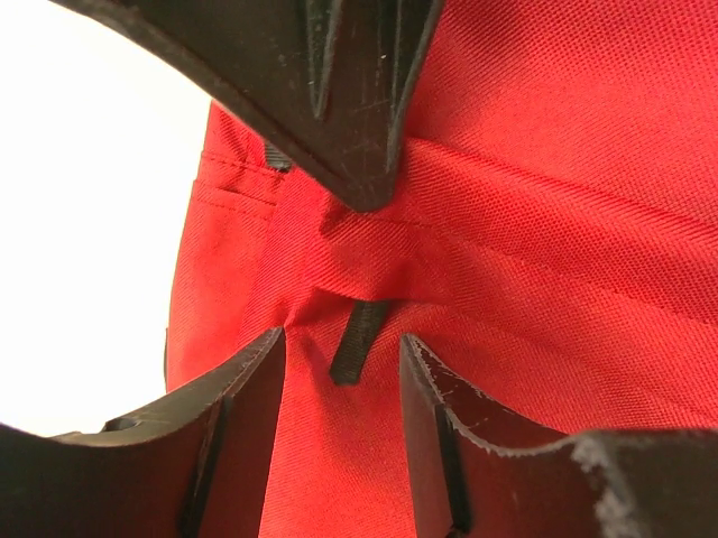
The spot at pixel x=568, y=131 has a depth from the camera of 12 cm.
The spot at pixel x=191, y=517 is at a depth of 7 cm.
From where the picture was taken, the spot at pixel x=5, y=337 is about 39 cm away.
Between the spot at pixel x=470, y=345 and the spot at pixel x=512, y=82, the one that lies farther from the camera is the spot at pixel x=470, y=345.
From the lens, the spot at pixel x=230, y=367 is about 11 cm away.
